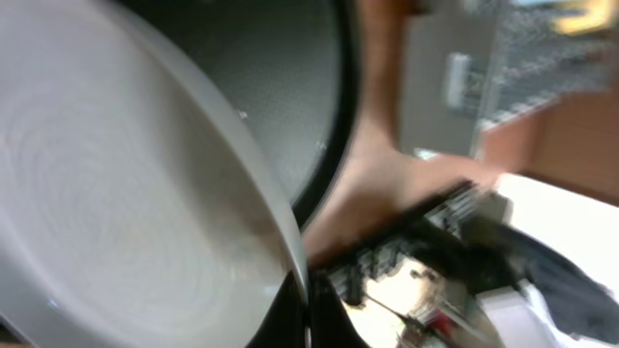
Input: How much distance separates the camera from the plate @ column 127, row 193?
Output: Approx. 12.1 centimetres
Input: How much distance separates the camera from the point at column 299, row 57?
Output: Approx. 27.7 centimetres
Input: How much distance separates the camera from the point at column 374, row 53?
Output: Approx. 33.5 centimetres
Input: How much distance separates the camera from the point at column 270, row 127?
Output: Approx. 28.3 centimetres
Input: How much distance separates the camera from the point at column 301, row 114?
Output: Approx. 29.9 centimetres
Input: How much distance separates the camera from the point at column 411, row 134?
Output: Approx. 39.9 centimetres
